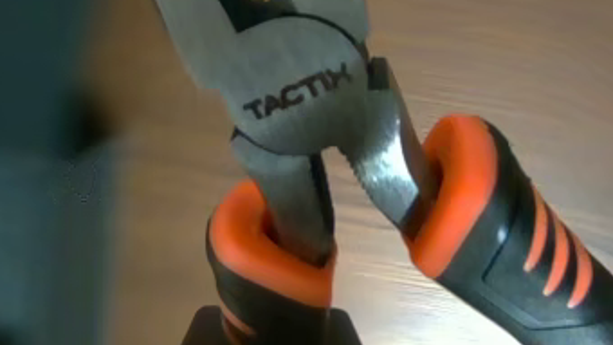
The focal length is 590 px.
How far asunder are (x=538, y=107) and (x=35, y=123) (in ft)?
0.732

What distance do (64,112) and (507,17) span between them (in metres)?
0.199

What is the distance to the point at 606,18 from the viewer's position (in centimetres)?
27.1

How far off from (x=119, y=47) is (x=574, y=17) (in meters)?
0.214

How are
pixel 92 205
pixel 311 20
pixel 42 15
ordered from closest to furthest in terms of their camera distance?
1. pixel 311 20
2. pixel 42 15
3. pixel 92 205

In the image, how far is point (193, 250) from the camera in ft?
1.005

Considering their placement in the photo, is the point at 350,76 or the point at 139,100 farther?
the point at 139,100

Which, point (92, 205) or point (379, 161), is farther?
point (92, 205)

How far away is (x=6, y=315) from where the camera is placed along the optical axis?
31.7 cm

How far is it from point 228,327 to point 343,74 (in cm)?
3.9

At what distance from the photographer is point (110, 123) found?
0.286m

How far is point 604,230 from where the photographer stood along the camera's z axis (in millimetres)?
302

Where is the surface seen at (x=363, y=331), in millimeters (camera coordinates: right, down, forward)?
(29, 83, 320)

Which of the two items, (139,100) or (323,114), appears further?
(139,100)

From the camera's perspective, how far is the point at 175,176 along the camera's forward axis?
295mm

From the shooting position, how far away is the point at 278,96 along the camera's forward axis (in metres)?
0.075

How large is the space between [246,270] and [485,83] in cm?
22.8

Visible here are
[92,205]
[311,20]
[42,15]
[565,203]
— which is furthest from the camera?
[565,203]

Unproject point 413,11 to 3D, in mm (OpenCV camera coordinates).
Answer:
(50, -75, 270)

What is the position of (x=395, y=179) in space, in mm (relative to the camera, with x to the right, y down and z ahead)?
(12, 1, 80)

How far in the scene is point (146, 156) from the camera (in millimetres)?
291

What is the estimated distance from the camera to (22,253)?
307mm
